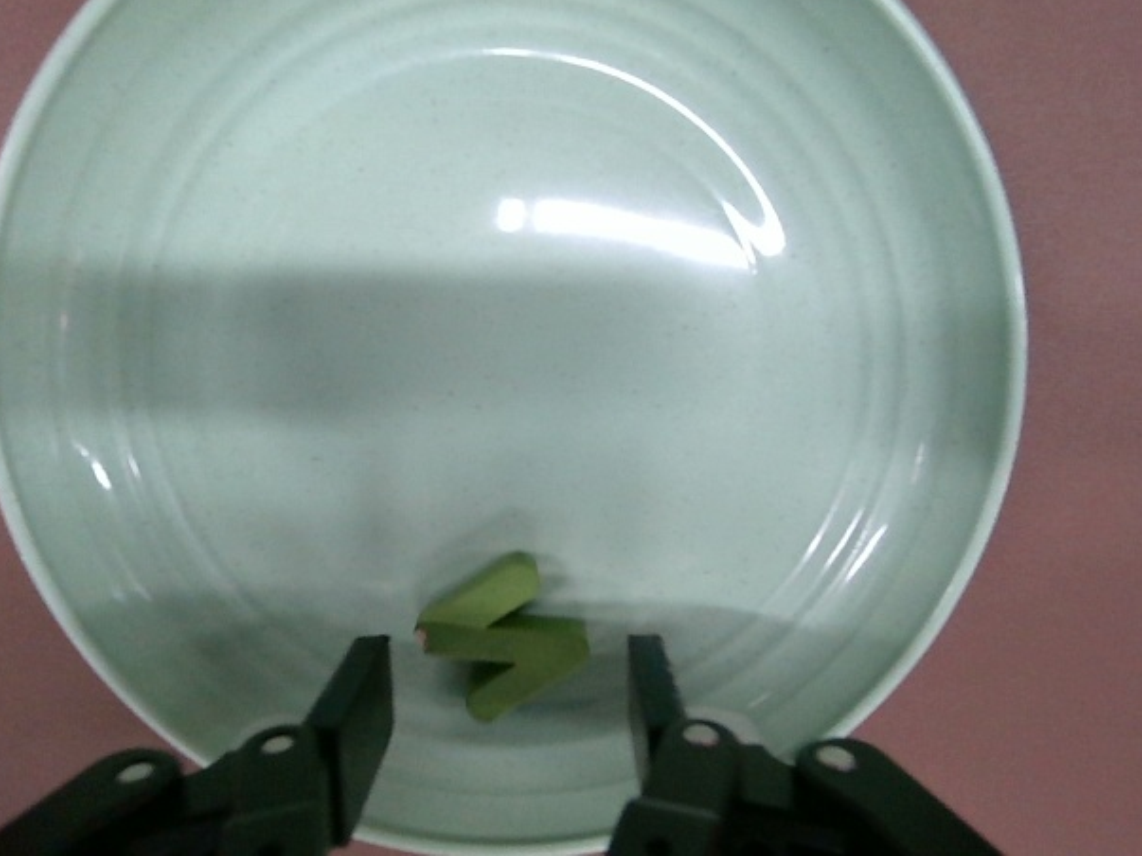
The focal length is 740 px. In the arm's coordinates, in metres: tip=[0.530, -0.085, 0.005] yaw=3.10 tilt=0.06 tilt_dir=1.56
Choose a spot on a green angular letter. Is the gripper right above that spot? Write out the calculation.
Green angular letter: at (506, 635)
Where the gripper would land: (507, 671)
Offset right in the picture ≈ 0.001 m
Offset up in the picture ≈ 0.010 m
Picture right, in the arm's axes = (cos(yaw), sin(yaw)) = (cos(3.10), sin(3.10)) = (-0.999, 0.042)
Picture up, in the arm's axes = (-sin(yaw), cos(yaw)) = (-0.042, -0.999)
Move = offset right × picture right + offset up × picture up = 0.001 × (-0.999, 0.042) + 0.010 × (-0.042, -0.999) = (-0.001, -0.010) m
Target = tip + move = (0.530, -0.085) + (-0.001, -0.010) = (0.529, -0.095) m
Distance to move = √((-0.001)² + (-0.010)²) = 0.010 m
Lined up (within 0.02 m)? 0.010 < 0.02, so yes
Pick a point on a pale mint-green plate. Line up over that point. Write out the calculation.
Pale mint-green plate: at (514, 326)
Where the gripper would land: (507, 671)
Offset right in the picture ≈ 0.004 m
Offset up in the picture ≈ 0.076 m
Picture right, in the arm's axes = (cos(yaw), sin(yaw)) = (cos(3.10), sin(3.10)) = (-0.999, 0.042)
Picture up, in the arm's axes = (-sin(yaw), cos(yaw)) = (-0.042, -0.999)
Move = offset right × picture right + offset up × picture up = 0.004 × (-0.999, 0.042) + 0.076 × (-0.042, -0.999) = (-0.007, -0.076) m
Target = tip + move = (0.530, -0.085) + (-0.007, -0.076) = (0.523, -0.161) m
Distance to move = √((-0.007)² + (-0.076)²) = 0.076 m
Lined up to begin with (within 0.02 m)? 0.076 ≥ 0.02, so no
